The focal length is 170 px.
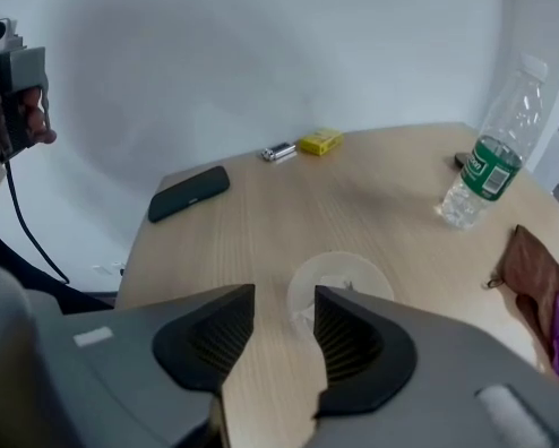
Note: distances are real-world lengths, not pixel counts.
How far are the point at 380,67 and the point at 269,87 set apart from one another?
270 millimetres

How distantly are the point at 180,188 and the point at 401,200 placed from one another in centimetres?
40.1

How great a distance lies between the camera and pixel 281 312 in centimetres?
17.2

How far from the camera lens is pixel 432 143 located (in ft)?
1.005

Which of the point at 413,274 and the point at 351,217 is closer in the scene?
the point at 413,274

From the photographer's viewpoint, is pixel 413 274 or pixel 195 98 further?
pixel 195 98

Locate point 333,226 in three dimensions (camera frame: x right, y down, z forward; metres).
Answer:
(0.072, 0.005, 0.224)

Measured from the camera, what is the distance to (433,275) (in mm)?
155

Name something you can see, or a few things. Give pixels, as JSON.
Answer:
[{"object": "clear plastic cup", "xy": [338, 280]}]

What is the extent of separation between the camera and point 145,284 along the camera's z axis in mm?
213

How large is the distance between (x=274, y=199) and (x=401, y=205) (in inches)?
7.83

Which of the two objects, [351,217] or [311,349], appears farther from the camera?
[351,217]

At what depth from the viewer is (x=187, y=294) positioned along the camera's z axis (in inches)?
7.78

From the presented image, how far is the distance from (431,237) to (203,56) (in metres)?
0.482

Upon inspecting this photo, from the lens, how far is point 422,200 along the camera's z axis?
0.218m

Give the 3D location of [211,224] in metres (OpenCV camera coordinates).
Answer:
(-0.109, 0.002, 0.263)

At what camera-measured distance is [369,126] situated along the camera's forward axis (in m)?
0.376

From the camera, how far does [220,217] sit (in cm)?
26.9
